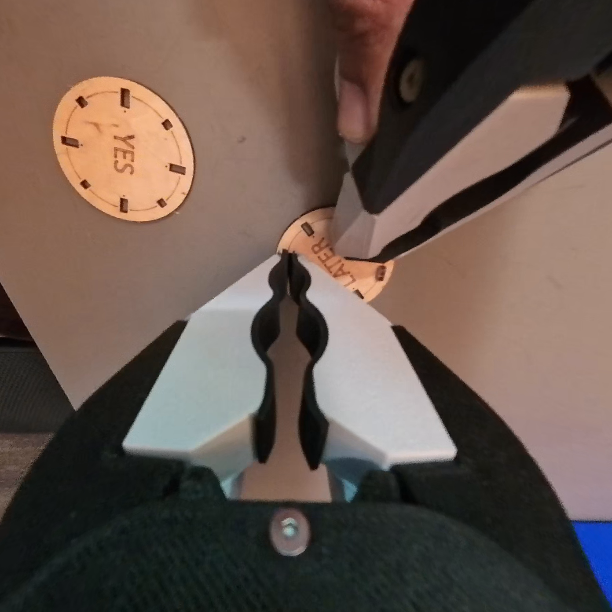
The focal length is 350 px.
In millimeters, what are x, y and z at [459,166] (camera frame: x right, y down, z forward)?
(31, -29, 72)

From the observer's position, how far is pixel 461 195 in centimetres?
10.8

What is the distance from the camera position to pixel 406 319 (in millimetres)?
179

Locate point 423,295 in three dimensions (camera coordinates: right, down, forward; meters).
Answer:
(0.056, -0.006, 0.172)

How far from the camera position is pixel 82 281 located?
16.3 centimetres

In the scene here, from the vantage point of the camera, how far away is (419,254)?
0.16 metres

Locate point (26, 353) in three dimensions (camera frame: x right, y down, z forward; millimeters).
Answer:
(-207, 34, 256)

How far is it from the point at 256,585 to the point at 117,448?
0.04m

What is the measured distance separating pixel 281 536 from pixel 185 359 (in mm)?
44

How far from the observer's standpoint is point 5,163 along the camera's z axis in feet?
0.44

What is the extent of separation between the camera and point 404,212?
92mm

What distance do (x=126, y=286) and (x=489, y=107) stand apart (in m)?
0.16

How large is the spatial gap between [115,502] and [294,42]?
13.6cm

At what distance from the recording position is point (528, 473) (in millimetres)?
65

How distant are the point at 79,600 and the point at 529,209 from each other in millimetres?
177

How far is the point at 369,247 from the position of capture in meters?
0.12

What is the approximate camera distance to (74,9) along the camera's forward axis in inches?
4.24
